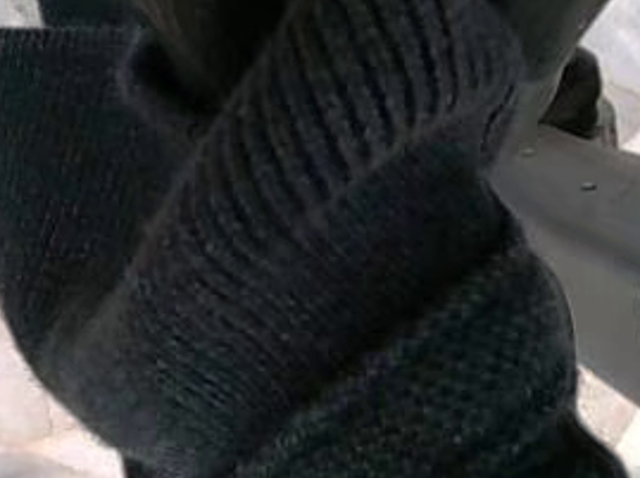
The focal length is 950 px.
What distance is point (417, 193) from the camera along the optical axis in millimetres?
64

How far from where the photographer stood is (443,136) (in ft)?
0.21

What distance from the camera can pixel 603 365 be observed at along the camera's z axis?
0.31 metres

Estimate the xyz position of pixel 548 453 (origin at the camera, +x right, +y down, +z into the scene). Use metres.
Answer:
(0.017, 0.016, 0.071)

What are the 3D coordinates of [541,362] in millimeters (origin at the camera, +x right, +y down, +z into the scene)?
(16, 9, 69)

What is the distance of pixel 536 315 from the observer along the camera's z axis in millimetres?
68

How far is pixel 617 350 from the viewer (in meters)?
0.30

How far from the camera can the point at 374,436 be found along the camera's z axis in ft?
0.22

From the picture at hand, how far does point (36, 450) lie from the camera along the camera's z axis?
98.2cm

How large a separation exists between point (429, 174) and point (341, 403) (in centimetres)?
1.7

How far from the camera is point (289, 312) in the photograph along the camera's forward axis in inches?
2.54

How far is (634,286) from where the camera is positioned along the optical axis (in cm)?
29.0

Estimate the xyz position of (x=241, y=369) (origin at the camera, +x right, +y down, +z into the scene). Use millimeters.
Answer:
(-6, 9, 66)
